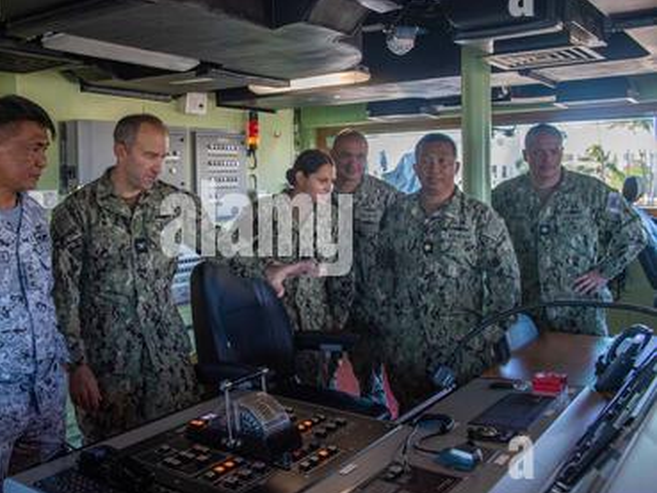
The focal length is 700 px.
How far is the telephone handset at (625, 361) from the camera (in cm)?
213.1
